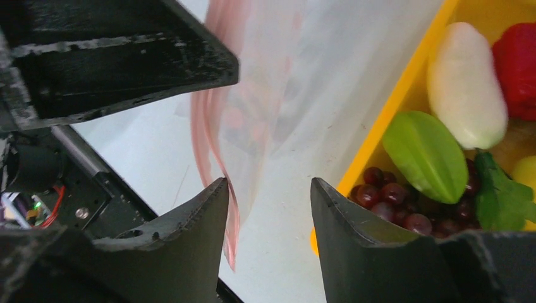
<question>How far left or right of the fingertips is the yellow tray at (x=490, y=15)?</question>
<answer>right by 0.251 metres</answer>
<question>how much left or right till im lined up with the food at (x=468, y=105)</question>
<answer>right by 0.183 metres</answer>
<question>Still short of the food at (x=468, y=105) after the jaws advance 0.2 metres straight ahead?</question>
<answer>nope</answer>
